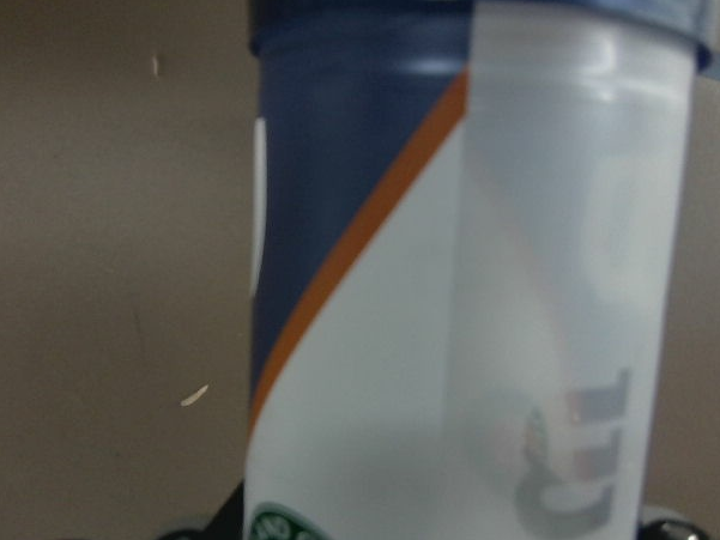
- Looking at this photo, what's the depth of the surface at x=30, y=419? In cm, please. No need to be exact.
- 17 cm.
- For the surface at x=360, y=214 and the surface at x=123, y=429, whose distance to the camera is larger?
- The surface at x=123, y=429.
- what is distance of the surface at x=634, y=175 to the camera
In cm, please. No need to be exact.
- 14 cm.
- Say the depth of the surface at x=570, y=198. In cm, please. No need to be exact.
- 12 cm.
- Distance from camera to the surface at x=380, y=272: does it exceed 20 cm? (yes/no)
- No.
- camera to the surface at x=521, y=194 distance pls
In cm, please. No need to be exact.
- 11 cm.
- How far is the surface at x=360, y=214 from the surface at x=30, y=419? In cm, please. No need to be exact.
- 13 cm.
